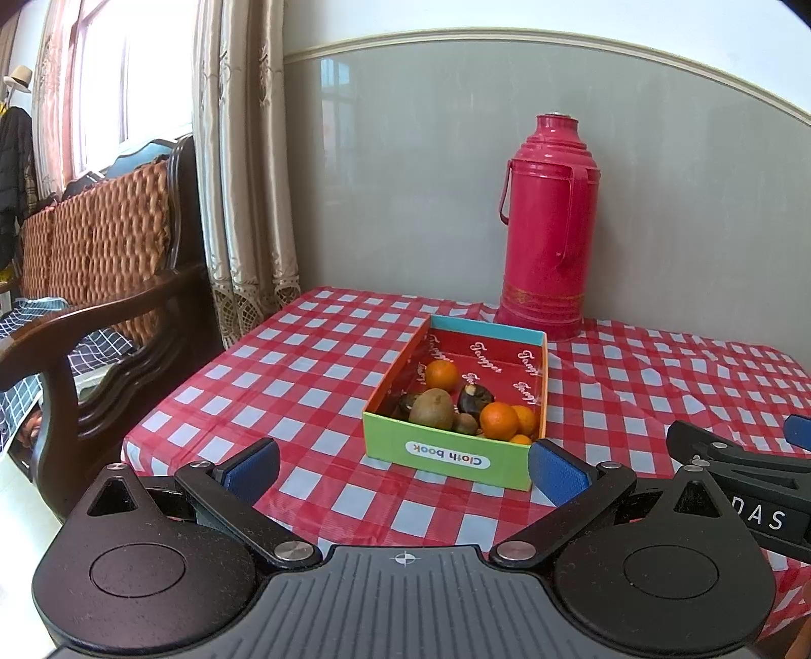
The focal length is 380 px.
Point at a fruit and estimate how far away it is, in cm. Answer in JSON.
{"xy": [496, 419], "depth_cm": 34.4}
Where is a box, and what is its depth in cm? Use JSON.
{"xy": [502, 358], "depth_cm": 52.4}
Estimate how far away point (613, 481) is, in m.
0.083
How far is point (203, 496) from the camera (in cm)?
7.5
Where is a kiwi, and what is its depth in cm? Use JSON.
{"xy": [463, 422], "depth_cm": 36.8}
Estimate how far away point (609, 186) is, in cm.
57.5
